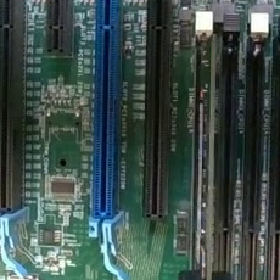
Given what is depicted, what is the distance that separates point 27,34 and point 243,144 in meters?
0.101

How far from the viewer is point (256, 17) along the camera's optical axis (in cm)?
17.1

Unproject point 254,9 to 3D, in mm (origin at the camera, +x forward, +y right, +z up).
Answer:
(186, 45, 52)

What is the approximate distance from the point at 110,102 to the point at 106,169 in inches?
1.04

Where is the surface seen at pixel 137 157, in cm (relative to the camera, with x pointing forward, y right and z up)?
(20.1, -0.1, -0.7)

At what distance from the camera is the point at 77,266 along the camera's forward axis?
0.683 feet

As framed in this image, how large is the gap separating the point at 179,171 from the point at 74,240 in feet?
0.175

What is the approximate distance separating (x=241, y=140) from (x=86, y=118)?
0.065 m

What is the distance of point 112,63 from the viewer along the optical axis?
19.0cm

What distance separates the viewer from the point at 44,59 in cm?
20.3

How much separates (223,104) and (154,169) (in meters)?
0.038

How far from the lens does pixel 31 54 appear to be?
203mm

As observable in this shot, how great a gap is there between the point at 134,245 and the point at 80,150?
4.6 cm

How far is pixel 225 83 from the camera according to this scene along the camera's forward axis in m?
0.190

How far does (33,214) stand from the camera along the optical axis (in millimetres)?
209

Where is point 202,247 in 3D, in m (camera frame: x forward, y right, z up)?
(0.199, 0.026, -0.044)

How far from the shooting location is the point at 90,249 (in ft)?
0.678

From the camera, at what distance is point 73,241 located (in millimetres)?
207
